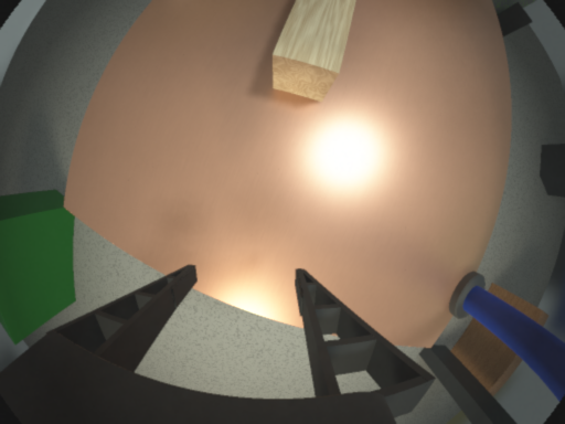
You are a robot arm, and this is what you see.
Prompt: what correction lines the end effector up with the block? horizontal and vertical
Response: Lining the jaws up with the block requires a translation of 2.0 inches to the right and 7.2 inches up.

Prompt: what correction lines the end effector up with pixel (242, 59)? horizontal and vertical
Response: Lining the jaws up with pixel (242, 59) requires a translation of 0.7 inches to the left and 8.5 inches up.

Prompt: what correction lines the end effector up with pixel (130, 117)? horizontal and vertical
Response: Lining the jaws up with pixel (130, 117) requires a translation of 6.6 inches to the left and 6.2 inches up.

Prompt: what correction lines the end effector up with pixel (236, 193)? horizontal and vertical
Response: Lining the jaws up with pixel (236, 193) requires a translation of 0.8 inches to the left and 2.1 inches up.

